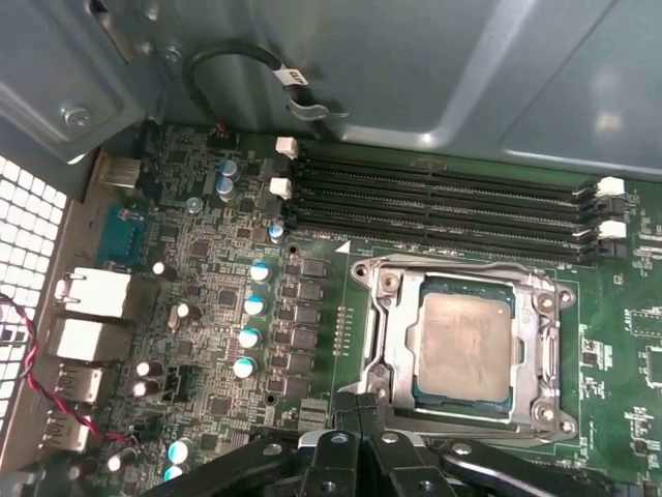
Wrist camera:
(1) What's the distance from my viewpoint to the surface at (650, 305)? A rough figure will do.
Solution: It's roughly 19 cm from the lens.
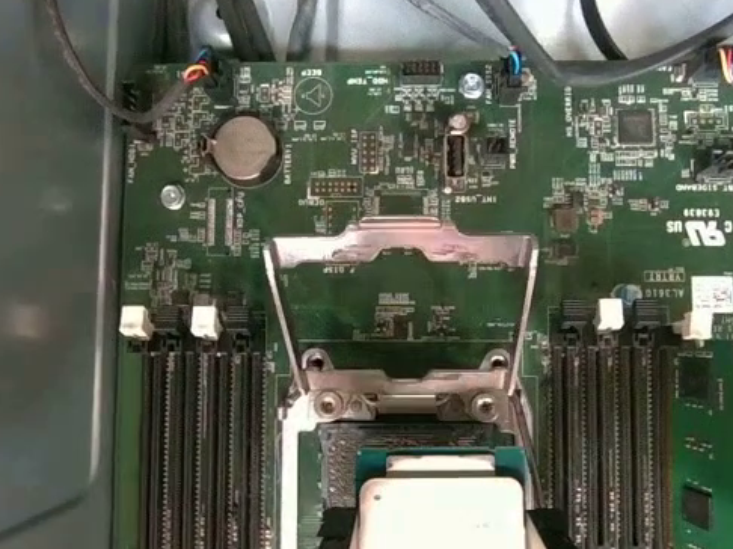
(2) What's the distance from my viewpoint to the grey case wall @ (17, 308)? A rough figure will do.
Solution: It's roughly 15 cm from the lens.
